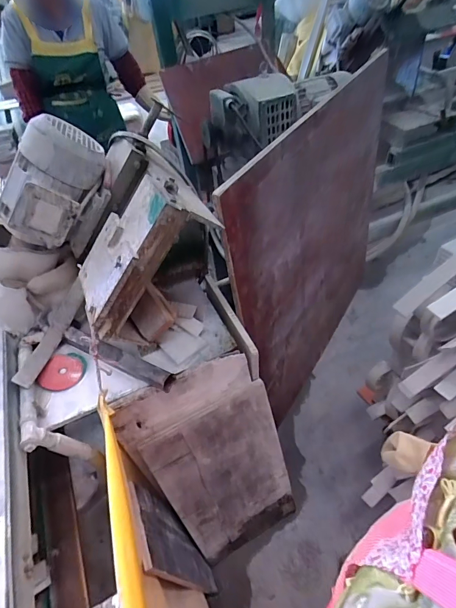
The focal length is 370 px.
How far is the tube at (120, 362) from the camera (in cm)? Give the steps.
Edges: (65, 333), (171, 384)
Real size ≈ 24.7 cm
Apparent size = sqrt((171 - 65)^2 + (384 - 333)^2) = 118 px
Depth = focal length * real size / apparent size = 370 * 24.7 / 118 = 77.4 cm
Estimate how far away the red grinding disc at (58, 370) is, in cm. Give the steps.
Edges: (40, 373), (84, 373)
Real size ≈ 9.4 cm
Apparent size = 84 - 40 = 44 px
Depth = focal length * real size / apparent size = 370 * 9.4 / 44 = 79.0 cm
